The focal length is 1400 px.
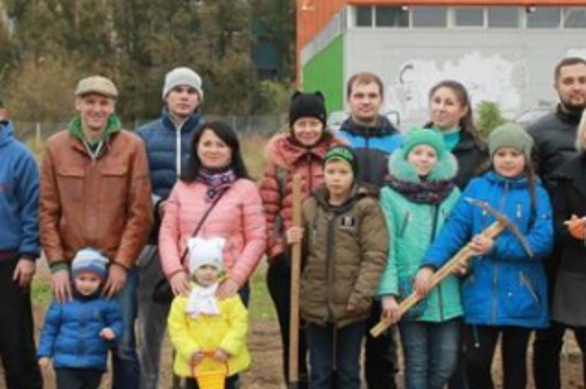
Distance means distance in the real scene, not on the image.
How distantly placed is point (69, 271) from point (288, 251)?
1168 mm

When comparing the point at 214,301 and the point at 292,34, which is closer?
the point at 214,301

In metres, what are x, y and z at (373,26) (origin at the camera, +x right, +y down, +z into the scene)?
(2.75, -5.76, 48.07)

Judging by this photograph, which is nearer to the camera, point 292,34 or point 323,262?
point 323,262

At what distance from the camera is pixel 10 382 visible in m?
7.70

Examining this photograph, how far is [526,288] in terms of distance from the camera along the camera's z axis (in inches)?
277

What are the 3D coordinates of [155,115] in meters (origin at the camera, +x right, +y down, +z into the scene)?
(-5.89, -3.40, 60.12)

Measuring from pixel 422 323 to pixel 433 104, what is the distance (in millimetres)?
1185

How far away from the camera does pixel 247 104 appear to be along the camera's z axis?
59.1 meters

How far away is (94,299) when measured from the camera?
7239mm

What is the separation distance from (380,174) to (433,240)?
500 millimetres

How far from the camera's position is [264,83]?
5755 cm

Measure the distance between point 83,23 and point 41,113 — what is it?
34.6ft

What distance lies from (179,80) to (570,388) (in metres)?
3.70

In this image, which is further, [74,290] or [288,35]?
[288,35]

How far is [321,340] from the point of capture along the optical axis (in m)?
7.27

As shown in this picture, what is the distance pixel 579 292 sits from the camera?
22.9 feet

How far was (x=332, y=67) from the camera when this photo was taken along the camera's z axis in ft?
170

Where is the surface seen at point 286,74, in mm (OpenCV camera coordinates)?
(-301, -5590, 65339)

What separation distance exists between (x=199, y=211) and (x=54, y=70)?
44039mm

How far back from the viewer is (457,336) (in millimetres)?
7232
